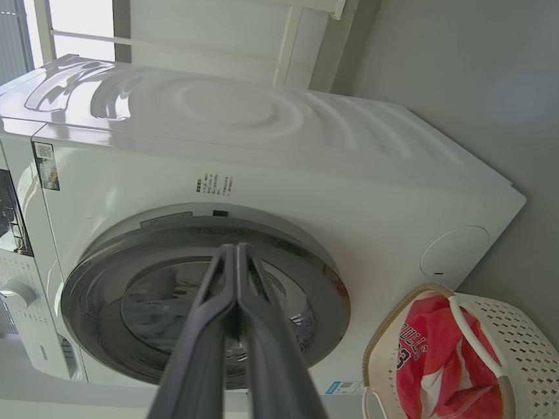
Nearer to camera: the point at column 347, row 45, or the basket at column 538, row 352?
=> Going with the basket at column 538, row 352.
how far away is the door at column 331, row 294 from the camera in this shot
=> Looks like 54.8 centimetres.
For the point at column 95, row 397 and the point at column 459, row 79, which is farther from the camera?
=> the point at column 95, row 397
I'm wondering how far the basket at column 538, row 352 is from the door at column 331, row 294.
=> Approximately 28.0 centimetres.
